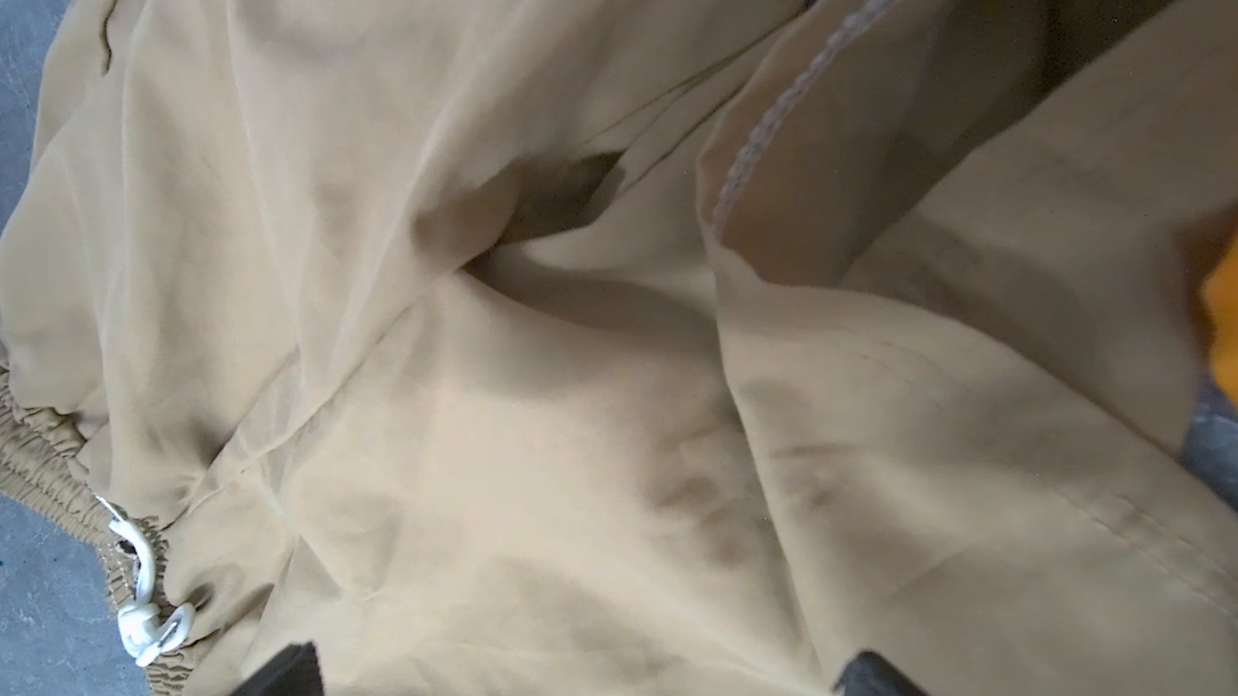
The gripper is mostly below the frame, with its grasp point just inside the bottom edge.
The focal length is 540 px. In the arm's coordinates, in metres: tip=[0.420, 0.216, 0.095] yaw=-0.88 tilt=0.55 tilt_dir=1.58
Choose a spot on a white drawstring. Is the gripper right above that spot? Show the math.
White drawstring: at (149, 638)
Spot straight below the gripper: (660, 554)
Error right in the image ≈ -0.284 m
Error up in the image ≈ -0.109 m
Image right, in the arm's axes = (cos(yaw), sin(yaw)) = (cos(-0.88), sin(-0.88)) = (0.637, -0.771)
Image up, in the arm's axes = (-sin(yaw), cos(yaw)) = (0.771, 0.637)
Move = error right × image right + error up × image up = -0.284 × (0.637, -0.771) + (-0.109) × (0.771, 0.637) = (-0.265, 0.150) m
Goal = tip + move = (0.420, 0.216) + (-0.265, 0.150) = (0.155, 0.366) m
Distance to move = √((-0.265)² + 0.150²) = 0.305 m
Lined up (within 0.02 m)? 0.305 ≥ 0.02, so no
